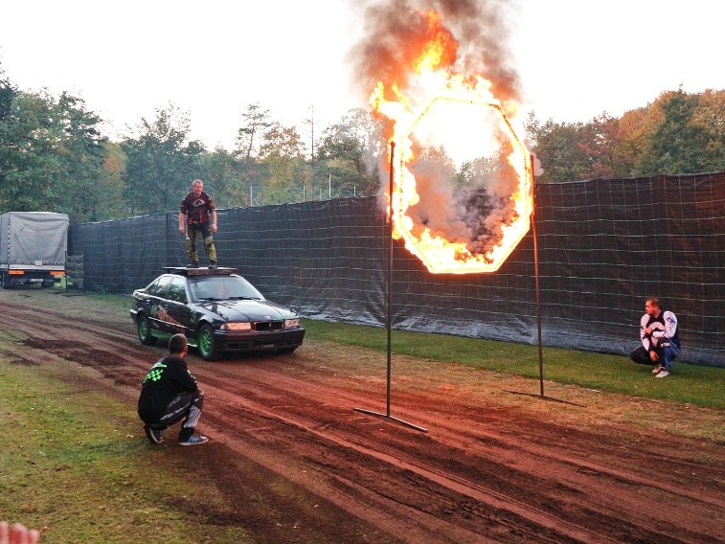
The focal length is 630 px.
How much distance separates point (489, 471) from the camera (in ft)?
18.6

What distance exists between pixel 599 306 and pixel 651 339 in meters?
2.04

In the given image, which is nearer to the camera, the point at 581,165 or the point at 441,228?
the point at 441,228

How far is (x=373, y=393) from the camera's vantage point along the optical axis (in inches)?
359

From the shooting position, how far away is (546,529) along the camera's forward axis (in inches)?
176

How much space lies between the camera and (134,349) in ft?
43.6

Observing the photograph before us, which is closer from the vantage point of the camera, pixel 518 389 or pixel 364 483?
pixel 364 483

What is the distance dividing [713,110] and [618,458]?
43389 millimetres

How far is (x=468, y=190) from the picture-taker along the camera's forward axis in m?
13.3

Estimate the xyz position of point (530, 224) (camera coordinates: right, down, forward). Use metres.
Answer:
(3.36, -0.95, 12.45)

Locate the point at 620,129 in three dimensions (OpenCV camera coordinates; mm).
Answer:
(23733, -13099, 57073)

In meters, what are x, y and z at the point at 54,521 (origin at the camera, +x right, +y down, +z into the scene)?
(-2.27, 1.83, 4.66)

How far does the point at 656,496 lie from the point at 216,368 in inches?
312

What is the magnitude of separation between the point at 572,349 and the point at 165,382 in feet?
27.7

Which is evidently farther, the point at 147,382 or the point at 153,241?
the point at 153,241

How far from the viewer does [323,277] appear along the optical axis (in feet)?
59.4

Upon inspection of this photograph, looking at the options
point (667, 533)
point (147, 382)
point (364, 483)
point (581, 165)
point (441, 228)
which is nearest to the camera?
point (667, 533)

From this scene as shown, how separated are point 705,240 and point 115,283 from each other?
2451 centimetres

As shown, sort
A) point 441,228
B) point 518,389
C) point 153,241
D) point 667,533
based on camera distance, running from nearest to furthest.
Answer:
point 667,533 → point 518,389 → point 441,228 → point 153,241

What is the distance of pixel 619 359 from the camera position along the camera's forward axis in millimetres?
11313

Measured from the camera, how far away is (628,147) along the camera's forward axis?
51299mm

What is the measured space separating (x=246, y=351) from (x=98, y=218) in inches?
2319

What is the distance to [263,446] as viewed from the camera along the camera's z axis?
6499mm
